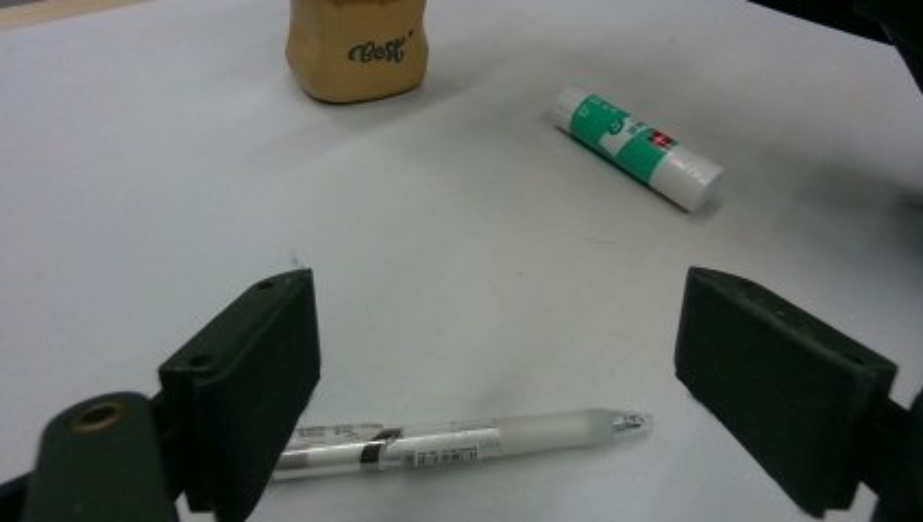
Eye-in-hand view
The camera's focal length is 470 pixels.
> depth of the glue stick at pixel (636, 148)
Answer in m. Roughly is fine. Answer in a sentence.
From the viewpoint of this photo, the glue stick at pixel (636, 148) is 0.24 meters away.
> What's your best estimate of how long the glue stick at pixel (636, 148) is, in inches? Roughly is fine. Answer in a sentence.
The maximum extent of the glue stick at pixel (636, 148) is roughly 4 inches.
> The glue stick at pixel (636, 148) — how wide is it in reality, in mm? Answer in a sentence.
In reality, the glue stick at pixel (636, 148) is 26 millimeters wide.
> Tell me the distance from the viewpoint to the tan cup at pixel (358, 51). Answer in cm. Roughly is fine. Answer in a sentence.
In camera coordinates, the tan cup at pixel (358, 51) has a depth of 25 centimeters.
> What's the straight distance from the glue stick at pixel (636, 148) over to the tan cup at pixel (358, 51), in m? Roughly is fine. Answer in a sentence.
The distance of the glue stick at pixel (636, 148) from the tan cup at pixel (358, 51) is about 0.16 meters.
